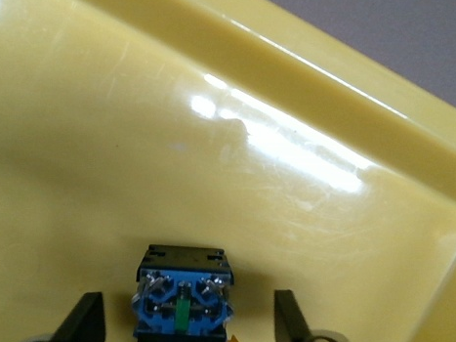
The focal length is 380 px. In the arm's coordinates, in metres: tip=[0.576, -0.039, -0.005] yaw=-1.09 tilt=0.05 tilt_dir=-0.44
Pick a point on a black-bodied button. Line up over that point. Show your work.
Black-bodied button: pixel (182, 316)
Going straight down, the gripper lands at: (189, 313)
Offset right in the picture ≈ -0.002 m
Offset up in the picture ≈ 0.013 m
Picture right, in the arm's axes = (cos(yaw), sin(yaw)) = (cos(-1.09), sin(-1.09)) = (0.462, -0.887)
Picture up, in the arm's axes = (-sin(yaw), cos(yaw)) = (0.887, 0.462)
Move = offset right * picture right + offset up * picture up = -0.002 * (0.462, -0.887) + 0.013 * (0.887, 0.462) = (0.011, 0.008) m
Target = tip + move = (0.576, -0.039) + (0.011, 0.008) = (0.587, -0.031) m
Length of the move = sqrt(0.011^2 + 0.008^2) = 0.014 m
Lined up already (within 0.02 m)? 0.014 < 0.02, so yes
